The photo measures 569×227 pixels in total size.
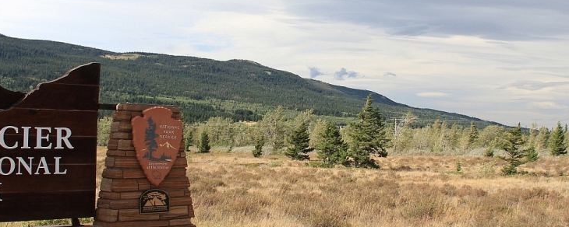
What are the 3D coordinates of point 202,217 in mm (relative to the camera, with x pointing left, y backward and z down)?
(2134, -15870, 2705)

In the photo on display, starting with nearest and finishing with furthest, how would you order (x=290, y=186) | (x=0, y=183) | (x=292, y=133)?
(x=0, y=183)
(x=290, y=186)
(x=292, y=133)

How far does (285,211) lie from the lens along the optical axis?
1682 cm

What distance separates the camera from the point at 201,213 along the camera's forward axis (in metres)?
16.3

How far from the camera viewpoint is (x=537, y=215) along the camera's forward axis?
1572cm

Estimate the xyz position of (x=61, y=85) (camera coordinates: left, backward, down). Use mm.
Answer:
(2795, -7767, -354)

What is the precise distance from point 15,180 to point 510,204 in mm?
15748

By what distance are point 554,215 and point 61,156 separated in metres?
13.1

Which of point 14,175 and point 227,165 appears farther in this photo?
point 227,165

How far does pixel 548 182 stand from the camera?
30264 mm

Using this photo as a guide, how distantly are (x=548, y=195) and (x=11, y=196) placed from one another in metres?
19.6

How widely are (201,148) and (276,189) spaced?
166 feet

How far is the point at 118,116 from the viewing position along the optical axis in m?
7.99

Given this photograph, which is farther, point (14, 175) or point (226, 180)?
point (226, 180)

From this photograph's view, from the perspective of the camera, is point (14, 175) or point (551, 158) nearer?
point (14, 175)

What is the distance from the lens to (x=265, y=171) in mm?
35928

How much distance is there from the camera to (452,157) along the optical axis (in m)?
66.7

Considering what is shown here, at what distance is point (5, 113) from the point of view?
23.9ft

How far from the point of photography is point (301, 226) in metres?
14.5

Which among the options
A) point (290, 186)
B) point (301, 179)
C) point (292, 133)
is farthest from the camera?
point (292, 133)

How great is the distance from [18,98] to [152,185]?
6.46 feet

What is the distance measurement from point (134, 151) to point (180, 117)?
86 centimetres

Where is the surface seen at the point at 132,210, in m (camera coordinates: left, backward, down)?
(1.97, -7.90, 1.25)
